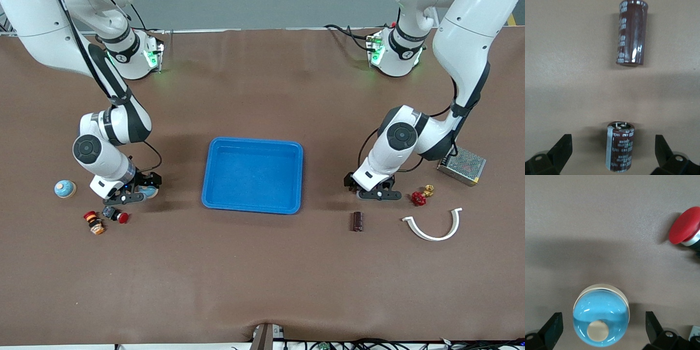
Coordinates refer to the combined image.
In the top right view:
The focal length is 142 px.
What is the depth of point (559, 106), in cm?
17.1
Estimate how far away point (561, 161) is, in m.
0.127
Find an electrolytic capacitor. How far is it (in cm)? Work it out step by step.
Pixel: (620, 151)
Opposite edges: (606, 146), (632, 148)
Size in the image = sqrt((632 - 606)^2 + (148 - 146)^2) = 26 px
Physical size ≈ 2.7 cm
Distance = focal length * physical size / size in the image = 142 * 2.7 / 26 = 14.7 cm
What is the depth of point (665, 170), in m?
0.086
